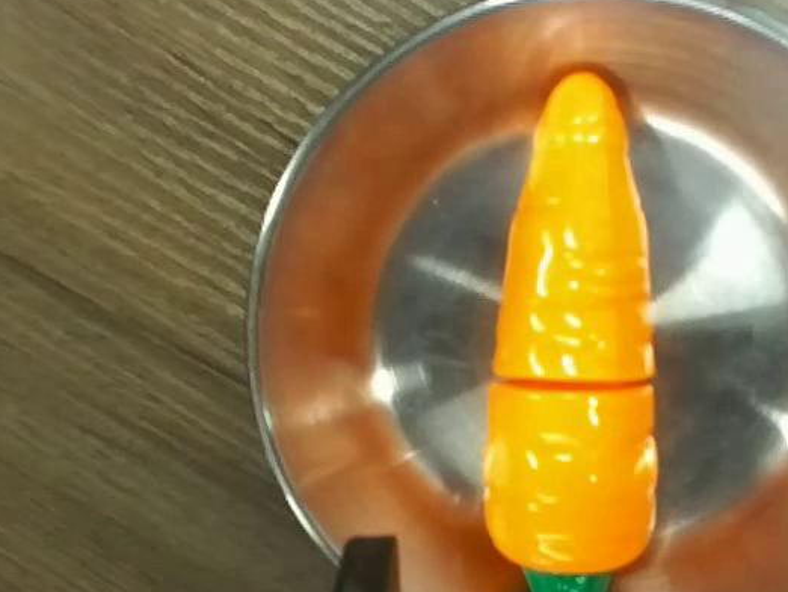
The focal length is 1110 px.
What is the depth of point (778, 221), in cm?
22.5
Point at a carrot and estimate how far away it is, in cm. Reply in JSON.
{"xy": [571, 399], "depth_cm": 20.1}
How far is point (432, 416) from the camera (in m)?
0.238
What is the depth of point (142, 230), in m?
0.240
